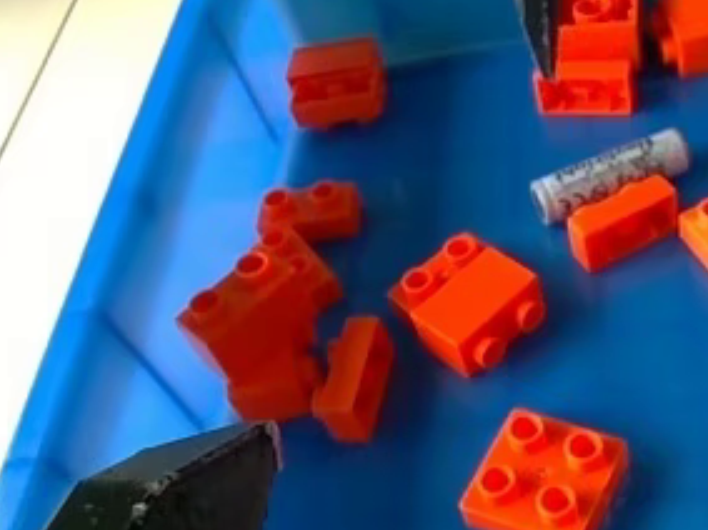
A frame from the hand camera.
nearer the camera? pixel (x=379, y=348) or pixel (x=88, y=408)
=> pixel (x=88, y=408)
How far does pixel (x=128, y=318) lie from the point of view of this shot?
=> 23.5 cm
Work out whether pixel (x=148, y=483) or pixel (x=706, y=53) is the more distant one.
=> pixel (x=706, y=53)
